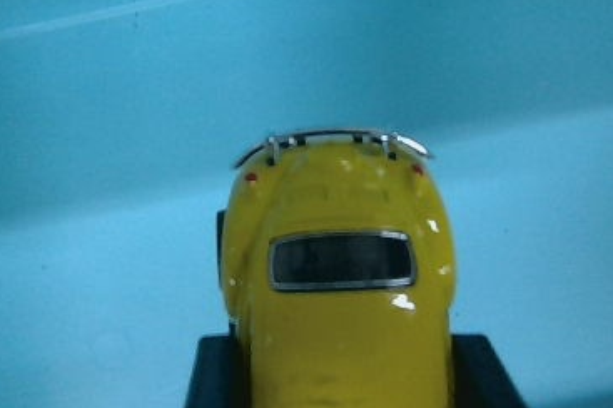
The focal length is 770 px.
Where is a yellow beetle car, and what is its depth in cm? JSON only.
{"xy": [336, 238], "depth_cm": 14.6}
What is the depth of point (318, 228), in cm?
14.7
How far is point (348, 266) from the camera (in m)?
0.144
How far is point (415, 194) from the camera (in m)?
0.154
